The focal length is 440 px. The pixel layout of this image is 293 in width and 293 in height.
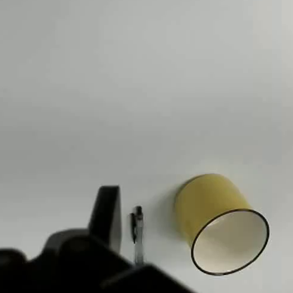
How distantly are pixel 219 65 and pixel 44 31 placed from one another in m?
0.187

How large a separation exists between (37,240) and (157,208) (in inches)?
5.95

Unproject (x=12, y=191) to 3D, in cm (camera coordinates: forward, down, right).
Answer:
(49.1, 5.0, -14.7)

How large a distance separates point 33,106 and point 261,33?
0.253 m

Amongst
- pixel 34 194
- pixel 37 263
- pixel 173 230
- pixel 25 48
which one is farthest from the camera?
pixel 173 230

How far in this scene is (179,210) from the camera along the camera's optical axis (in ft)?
1.776

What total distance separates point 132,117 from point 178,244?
0.671 ft

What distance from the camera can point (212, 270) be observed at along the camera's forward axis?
20.35 inches

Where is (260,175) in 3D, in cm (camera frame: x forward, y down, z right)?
(57.2, 3.8, 14.9)

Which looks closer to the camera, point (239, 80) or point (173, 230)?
point (239, 80)

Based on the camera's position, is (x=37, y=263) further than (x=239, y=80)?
No

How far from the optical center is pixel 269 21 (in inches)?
18.48

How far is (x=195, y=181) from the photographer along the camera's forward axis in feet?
1.785

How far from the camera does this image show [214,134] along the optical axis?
523 mm

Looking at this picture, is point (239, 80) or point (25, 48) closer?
point (25, 48)

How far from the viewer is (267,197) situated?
23.39 inches

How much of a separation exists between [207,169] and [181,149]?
0.049 metres

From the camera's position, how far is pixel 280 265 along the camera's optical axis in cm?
67.2

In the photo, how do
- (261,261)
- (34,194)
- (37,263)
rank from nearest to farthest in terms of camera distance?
1. (37,263)
2. (34,194)
3. (261,261)

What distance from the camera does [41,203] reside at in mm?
508

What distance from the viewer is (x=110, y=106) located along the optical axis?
1.543 ft

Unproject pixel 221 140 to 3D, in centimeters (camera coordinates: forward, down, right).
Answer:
(52.9, -0.7, 9.0)

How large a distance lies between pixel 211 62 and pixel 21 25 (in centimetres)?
19.8
